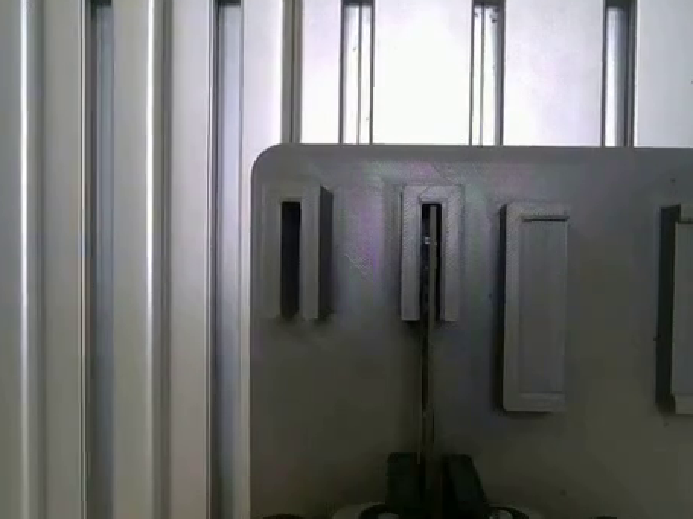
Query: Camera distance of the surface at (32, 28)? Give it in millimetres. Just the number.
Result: 195
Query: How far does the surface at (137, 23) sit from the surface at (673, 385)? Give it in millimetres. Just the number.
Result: 192
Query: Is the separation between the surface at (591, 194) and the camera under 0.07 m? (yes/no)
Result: No
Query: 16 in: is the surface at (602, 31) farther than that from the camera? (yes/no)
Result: No
